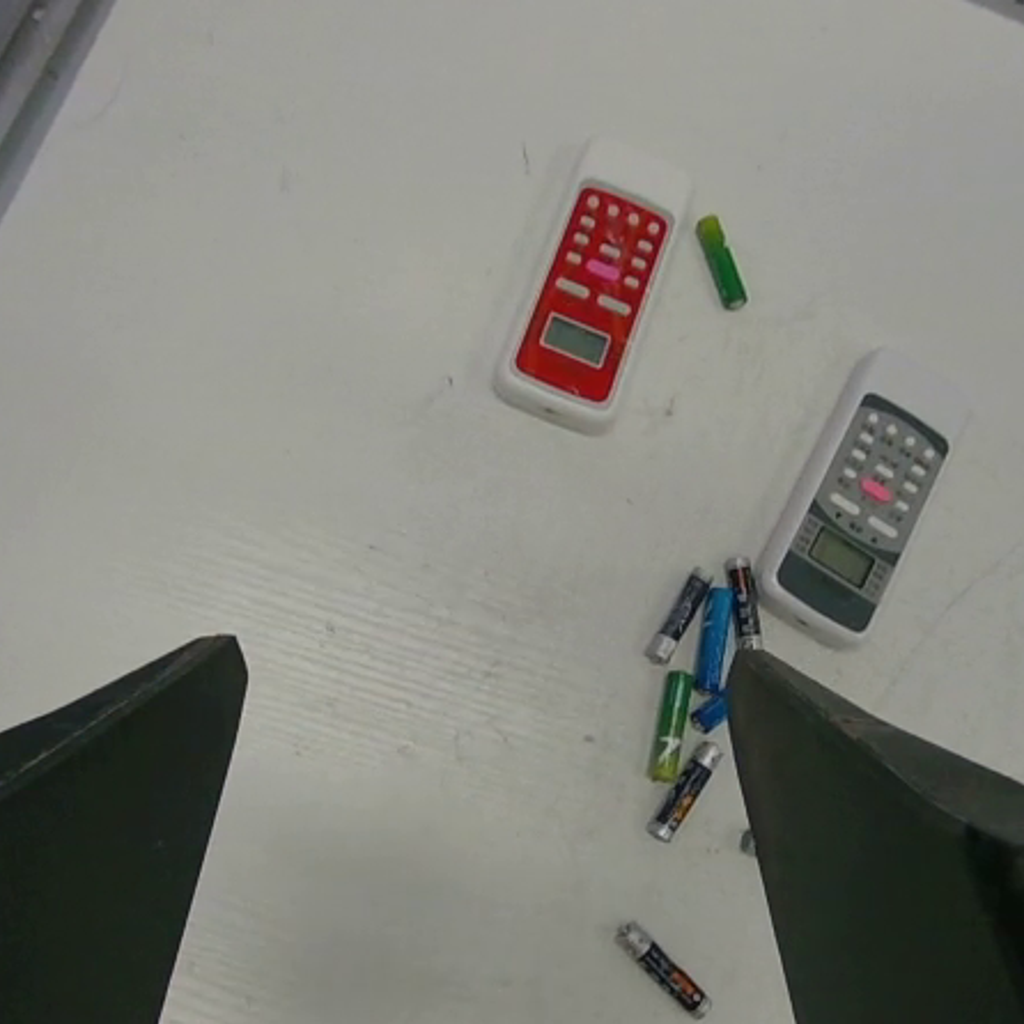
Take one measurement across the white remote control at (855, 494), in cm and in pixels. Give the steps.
Real size: about 5.3 cm
Endpoints: (805, 470), (917, 524)
Apparent size = sqrt((917 - 805)^2 + (524 - 470)^2) = 124 px
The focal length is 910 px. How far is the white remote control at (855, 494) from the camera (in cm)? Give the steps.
Distance = focal length * real size / apparent size = 910 * 5.3 / 124 = 38.9 cm
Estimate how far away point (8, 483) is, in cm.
34.4
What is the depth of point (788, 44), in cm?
44.5
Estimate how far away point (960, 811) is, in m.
0.080
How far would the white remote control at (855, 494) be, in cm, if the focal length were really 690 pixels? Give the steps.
Distance = focal length * real size / apparent size = 690 * 5.3 / 124 = 29.5 cm
